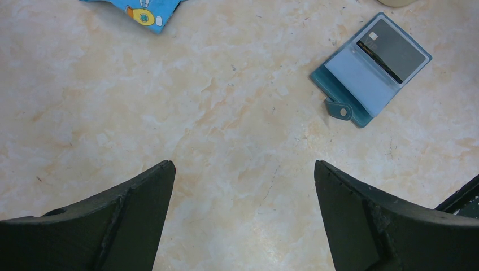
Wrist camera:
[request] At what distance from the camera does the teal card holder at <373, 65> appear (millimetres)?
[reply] 345 millimetres
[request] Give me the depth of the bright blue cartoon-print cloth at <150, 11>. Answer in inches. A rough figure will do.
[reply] 13 inches
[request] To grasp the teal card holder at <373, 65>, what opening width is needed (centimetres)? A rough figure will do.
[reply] 10 centimetres
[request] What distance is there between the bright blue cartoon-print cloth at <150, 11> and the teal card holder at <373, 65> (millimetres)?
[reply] 318 millimetres
